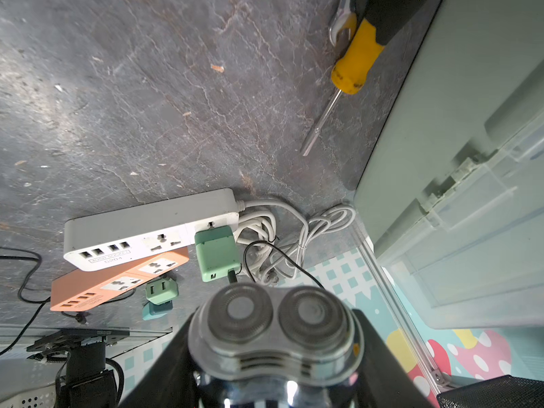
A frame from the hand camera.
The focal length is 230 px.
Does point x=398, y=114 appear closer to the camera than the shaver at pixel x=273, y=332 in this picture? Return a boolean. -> false
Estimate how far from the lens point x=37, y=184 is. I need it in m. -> 0.172
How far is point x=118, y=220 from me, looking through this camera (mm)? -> 218
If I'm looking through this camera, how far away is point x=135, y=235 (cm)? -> 21.6
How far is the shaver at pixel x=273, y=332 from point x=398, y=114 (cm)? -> 24.3
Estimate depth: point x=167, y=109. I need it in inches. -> 6.3
